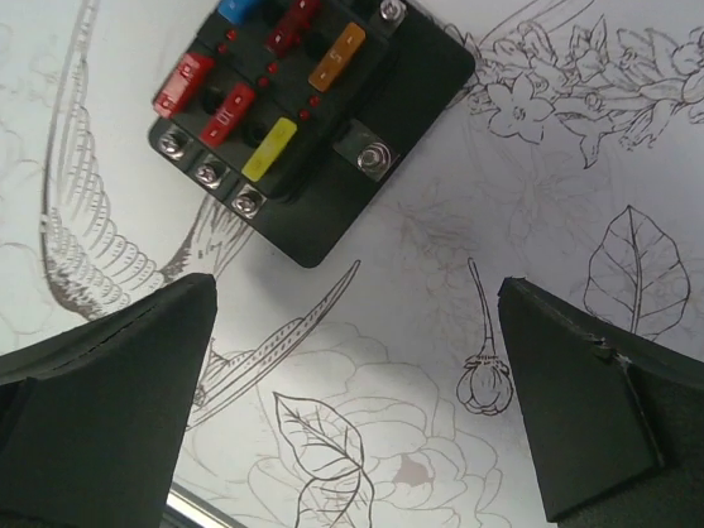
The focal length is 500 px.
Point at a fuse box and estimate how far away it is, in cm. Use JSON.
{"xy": [316, 73], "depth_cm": 12.9}
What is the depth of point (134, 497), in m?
0.098
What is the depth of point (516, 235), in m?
0.161
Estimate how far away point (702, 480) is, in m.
0.063
